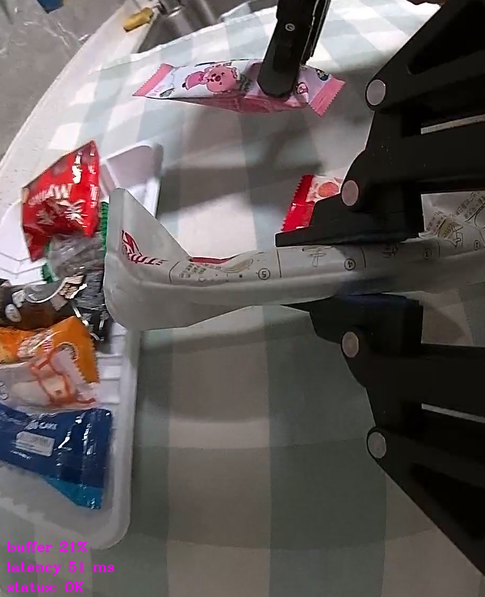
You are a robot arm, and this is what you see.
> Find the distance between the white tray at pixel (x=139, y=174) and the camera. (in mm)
283 mm
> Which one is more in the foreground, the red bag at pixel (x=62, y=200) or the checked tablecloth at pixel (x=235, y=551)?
the checked tablecloth
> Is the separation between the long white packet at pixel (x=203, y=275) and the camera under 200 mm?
yes
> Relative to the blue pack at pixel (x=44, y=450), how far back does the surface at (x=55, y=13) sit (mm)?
257 mm
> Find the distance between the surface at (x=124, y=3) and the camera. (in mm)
736 mm
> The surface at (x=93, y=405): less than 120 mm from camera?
no
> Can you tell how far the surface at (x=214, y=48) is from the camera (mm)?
396 mm
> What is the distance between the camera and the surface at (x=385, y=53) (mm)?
281 mm
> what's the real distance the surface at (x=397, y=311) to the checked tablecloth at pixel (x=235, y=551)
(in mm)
162 mm
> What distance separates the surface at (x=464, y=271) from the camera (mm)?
89 mm
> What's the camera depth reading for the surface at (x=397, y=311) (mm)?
71 mm
